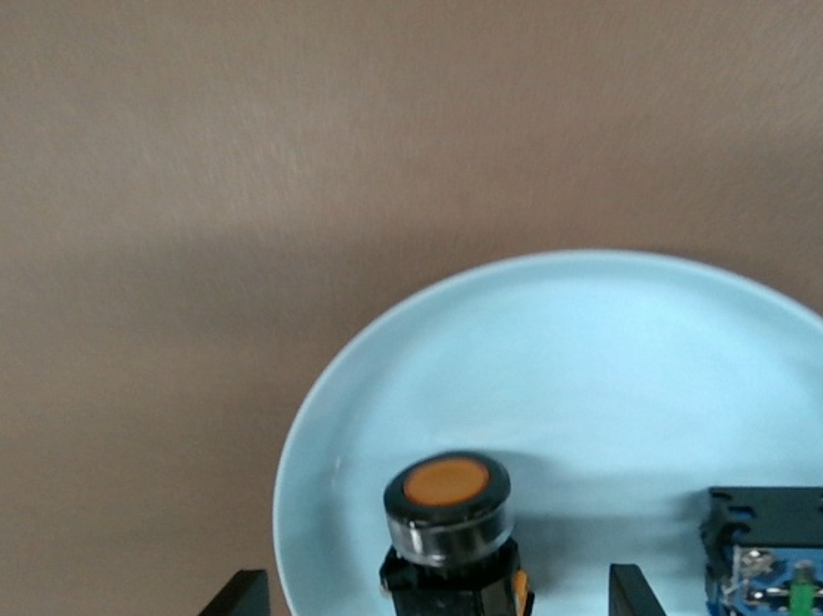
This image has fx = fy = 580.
Does the end effector need a leftward or rightward shift to align with the blue-and-green component seen at <792, 582>?
(A) left
(B) right
(B) right
Compute the displacement from the fingertips to the pale blue plate seen at <594, 343> in the end-effector frame.
(A) left: 4.1 centimeters, then up: 6.8 centimeters, then back: 0.3 centimeters
(B) left: 4.1 centimeters, then down: 6.8 centimeters, then back: 0.3 centimeters
(C) right: 4.1 centimeters, then up: 6.8 centimeters, then back: 0.3 centimeters
(D) right: 4.1 centimeters, then down: 6.8 centimeters, then back: 0.3 centimeters
(C) right: 4.1 centimeters, then up: 6.8 centimeters, then back: 0.3 centimeters
how far r the fingers from the orange switch seen at <452, 585>
1.0 centimeters
